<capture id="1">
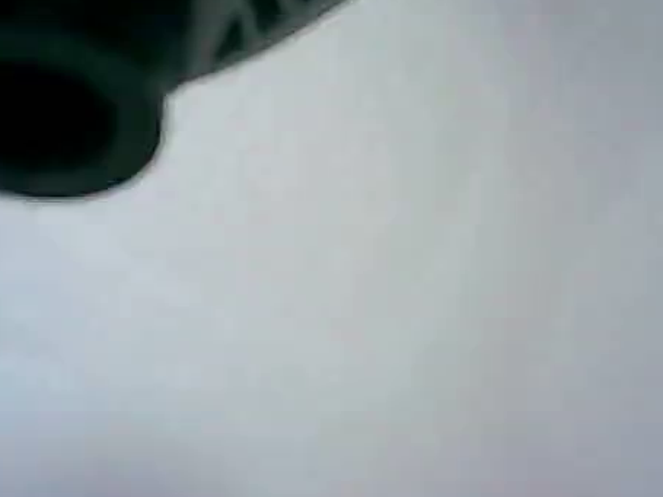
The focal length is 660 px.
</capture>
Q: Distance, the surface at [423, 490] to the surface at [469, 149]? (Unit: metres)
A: around 0.118 meters
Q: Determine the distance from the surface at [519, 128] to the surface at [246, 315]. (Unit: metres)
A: around 0.097 meters
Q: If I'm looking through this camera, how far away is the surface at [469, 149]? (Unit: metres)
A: around 0.184 meters
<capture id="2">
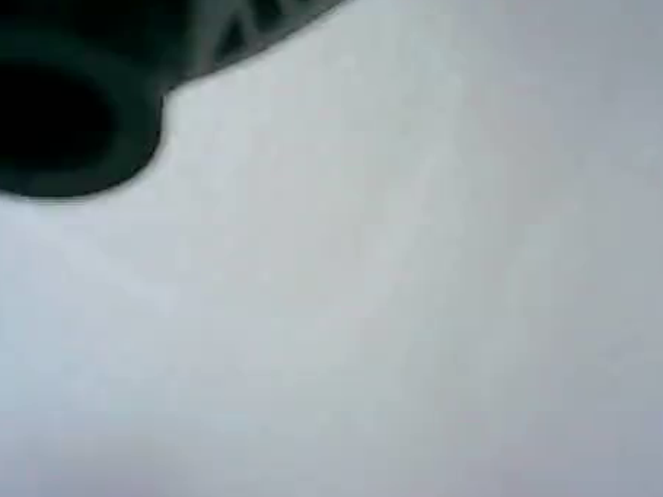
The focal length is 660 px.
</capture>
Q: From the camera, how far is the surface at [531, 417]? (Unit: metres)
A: around 0.213 meters
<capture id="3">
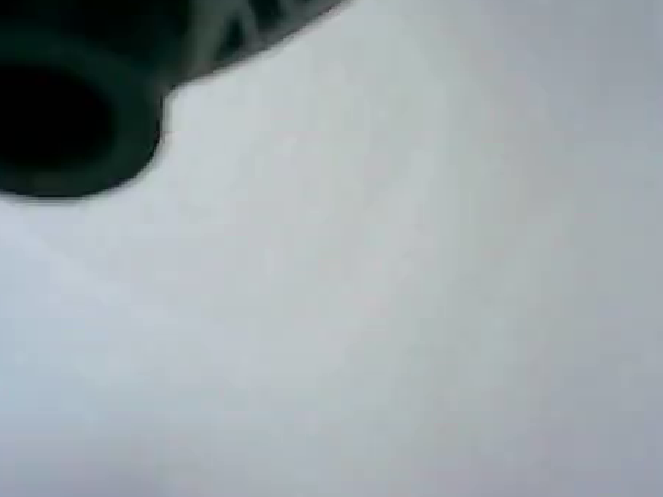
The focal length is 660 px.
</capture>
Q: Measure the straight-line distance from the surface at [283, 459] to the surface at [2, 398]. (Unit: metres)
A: around 0.095 meters
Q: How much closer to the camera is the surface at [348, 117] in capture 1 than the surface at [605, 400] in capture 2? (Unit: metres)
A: 0.028 meters
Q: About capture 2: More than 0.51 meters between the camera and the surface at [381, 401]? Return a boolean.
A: false
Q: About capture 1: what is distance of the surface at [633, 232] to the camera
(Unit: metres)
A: around 0.190 meters
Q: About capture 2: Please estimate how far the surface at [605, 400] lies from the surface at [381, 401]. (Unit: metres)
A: around 0.071 meters
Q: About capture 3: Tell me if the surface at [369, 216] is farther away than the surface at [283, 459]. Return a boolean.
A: false
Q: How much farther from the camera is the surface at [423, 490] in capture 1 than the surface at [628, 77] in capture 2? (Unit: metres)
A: 0.050 meters
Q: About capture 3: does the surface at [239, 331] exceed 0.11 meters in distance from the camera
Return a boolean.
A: true
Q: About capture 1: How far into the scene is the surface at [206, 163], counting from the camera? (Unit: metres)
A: around 0.188 meters
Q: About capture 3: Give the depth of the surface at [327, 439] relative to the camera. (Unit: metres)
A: around 0.219 meters
